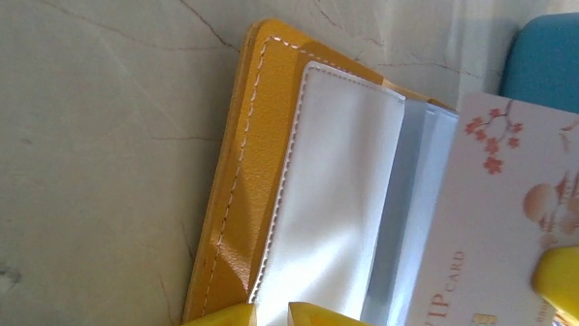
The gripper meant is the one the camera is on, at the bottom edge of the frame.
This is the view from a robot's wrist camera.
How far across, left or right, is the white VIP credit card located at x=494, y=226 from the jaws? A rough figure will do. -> Right by 7 cm
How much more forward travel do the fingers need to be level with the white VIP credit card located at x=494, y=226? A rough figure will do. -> Around 3 cm
